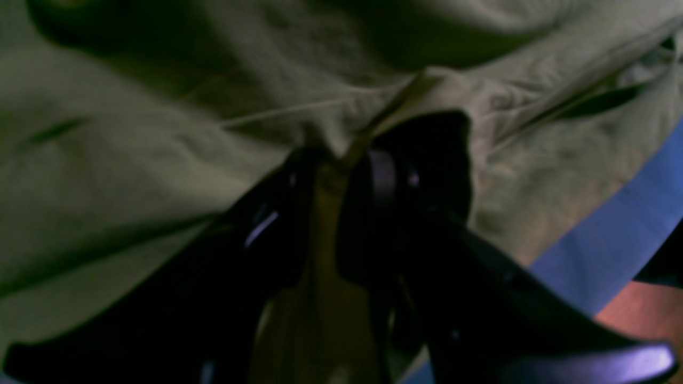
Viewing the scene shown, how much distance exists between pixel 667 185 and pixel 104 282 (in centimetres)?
30.3

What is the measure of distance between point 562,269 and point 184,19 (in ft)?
0.695

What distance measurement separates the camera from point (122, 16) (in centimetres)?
9.5

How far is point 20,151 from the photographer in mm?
89

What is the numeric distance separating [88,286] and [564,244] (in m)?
0.214

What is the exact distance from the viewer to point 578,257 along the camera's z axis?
6.41 inches

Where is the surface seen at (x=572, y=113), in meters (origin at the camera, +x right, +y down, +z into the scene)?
(0.121, -0.044, 0.155)

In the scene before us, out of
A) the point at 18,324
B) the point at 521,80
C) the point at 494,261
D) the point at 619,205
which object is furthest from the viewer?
the point at 619,205

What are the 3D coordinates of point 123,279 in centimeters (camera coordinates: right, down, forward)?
(-7.4, 2.8, 9.6)

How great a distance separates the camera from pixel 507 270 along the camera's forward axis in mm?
63

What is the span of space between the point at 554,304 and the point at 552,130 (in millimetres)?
132

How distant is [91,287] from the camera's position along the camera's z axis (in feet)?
0.306

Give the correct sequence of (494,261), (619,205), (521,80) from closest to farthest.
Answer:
(494,261), (521,80), (619,205)

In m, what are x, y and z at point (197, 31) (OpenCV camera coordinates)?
(-0.053, -0.058, 0.101)

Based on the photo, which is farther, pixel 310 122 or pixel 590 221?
pixel 590 221

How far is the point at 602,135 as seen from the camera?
155 mm

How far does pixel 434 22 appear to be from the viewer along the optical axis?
4.90 inches

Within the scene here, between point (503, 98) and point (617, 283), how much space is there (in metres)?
0.141

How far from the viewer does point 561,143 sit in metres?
0.151

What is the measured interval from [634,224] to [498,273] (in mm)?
185

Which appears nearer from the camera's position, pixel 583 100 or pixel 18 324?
pixel 18 324

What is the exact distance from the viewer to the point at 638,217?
17.6 centimetres

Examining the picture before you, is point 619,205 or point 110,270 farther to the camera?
point 619,205
